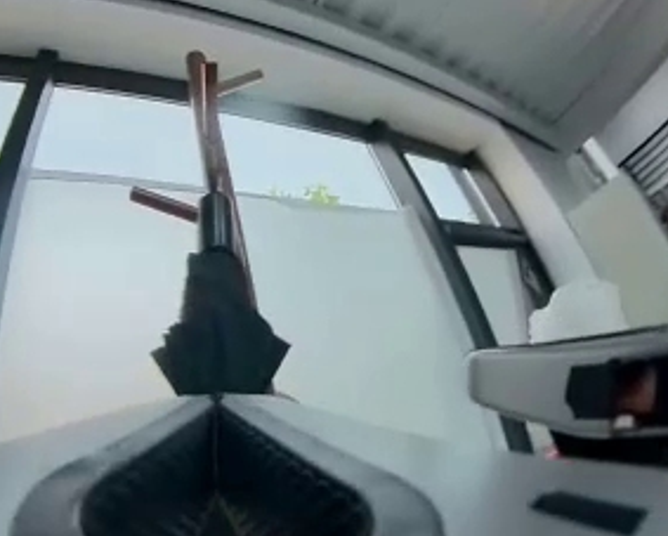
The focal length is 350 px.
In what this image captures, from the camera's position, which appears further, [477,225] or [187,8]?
[477,225]

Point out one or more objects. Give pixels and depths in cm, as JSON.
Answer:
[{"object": "stand", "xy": [201, 119], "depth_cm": 38.2}, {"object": "umbrella", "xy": [218, 331], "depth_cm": 21.7}]

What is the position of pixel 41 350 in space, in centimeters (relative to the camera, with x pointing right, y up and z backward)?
(-67.4, -22.9, -65.9)

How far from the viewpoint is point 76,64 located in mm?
1035

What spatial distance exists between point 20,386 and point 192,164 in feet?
3.104

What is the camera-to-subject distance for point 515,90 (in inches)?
99.07

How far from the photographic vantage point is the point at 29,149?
77.2 centimetres

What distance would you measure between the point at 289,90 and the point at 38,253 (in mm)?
1325

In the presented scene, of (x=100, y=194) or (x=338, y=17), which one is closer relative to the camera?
(x=100, y=194)

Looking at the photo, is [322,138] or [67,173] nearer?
[67,173]

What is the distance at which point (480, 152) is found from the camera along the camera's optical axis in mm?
2437

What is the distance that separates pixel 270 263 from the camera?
1169 millimetres

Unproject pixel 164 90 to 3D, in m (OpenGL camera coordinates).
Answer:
(-0.680, 0.750, -1.254)

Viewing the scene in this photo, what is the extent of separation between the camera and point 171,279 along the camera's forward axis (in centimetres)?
94.3

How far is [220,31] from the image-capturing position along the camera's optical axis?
1182mm

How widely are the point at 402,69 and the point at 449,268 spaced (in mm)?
1069

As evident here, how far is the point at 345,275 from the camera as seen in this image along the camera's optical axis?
1.329m

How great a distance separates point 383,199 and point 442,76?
0.865 meters
